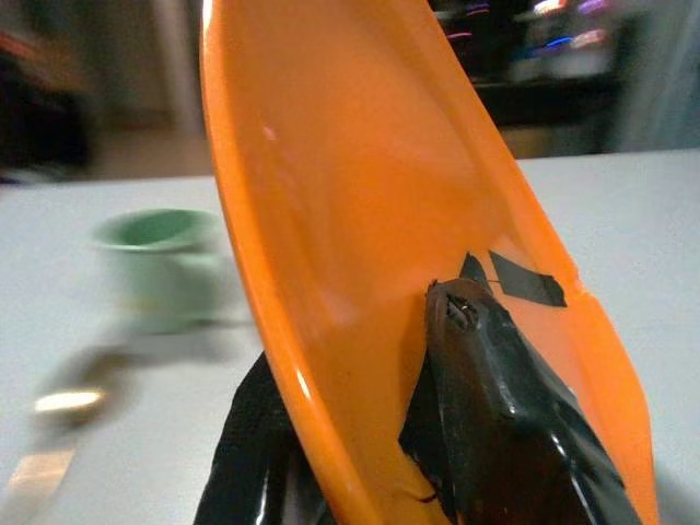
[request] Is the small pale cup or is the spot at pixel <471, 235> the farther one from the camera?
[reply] the small pale cup
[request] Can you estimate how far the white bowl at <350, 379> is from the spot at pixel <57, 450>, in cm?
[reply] not in frame
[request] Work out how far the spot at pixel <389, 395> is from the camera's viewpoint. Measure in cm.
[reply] 8.2 cm
